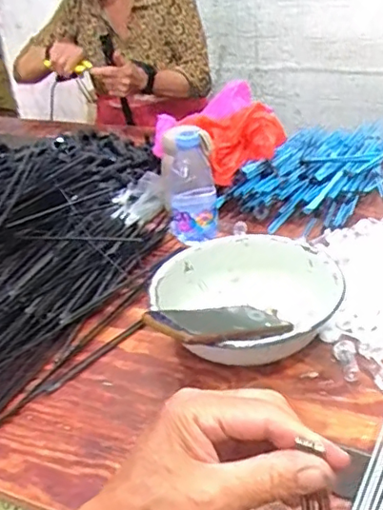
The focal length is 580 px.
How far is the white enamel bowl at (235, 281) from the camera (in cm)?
66.0
